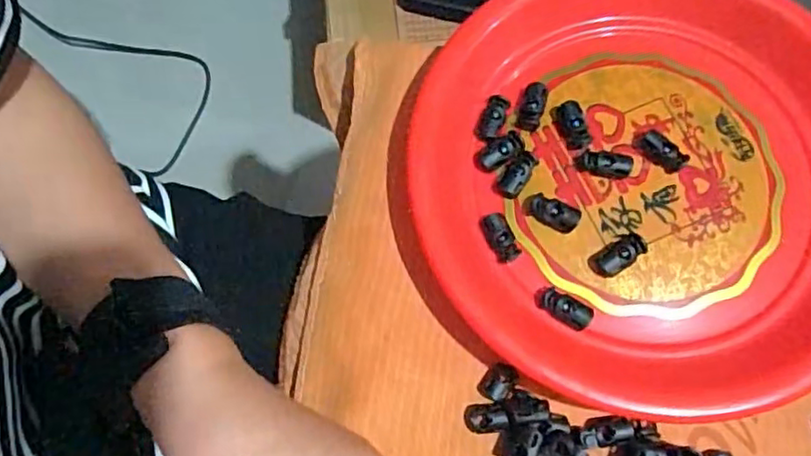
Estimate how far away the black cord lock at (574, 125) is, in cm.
36.9
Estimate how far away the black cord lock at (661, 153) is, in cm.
36.2
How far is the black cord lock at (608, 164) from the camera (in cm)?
35.9
